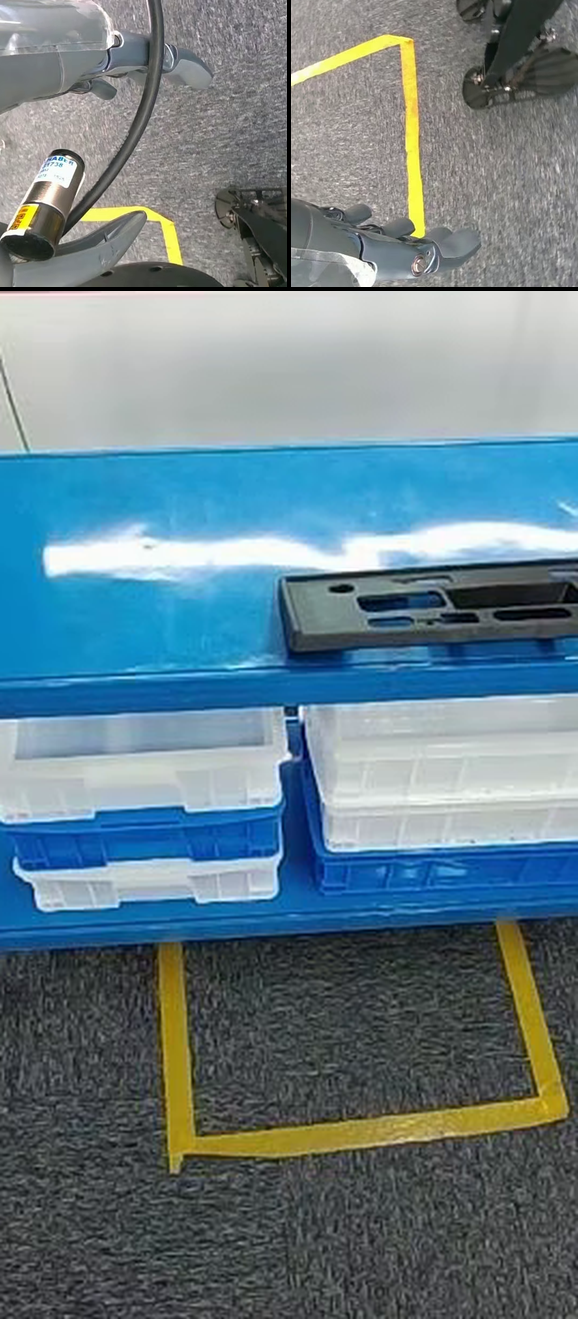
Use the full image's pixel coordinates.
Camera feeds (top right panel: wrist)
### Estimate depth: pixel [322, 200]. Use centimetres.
114.0 centimetres.

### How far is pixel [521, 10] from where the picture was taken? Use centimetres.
40.6 centimetres.

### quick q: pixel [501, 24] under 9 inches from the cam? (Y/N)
N.

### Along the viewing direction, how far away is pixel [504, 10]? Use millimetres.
413 millimetres.

